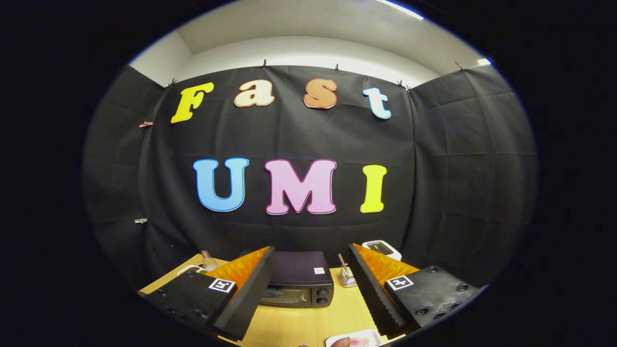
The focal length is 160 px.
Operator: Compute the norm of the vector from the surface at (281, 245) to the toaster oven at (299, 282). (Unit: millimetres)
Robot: 404 mm
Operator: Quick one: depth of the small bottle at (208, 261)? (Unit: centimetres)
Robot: 41.2 cm
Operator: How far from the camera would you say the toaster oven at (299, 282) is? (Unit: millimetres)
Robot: 343 mm
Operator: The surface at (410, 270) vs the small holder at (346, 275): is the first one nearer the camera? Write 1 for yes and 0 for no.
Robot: 1
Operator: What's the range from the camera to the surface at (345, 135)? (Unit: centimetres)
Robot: 77.4 cm
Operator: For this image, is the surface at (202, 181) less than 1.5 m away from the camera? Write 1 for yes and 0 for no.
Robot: 1
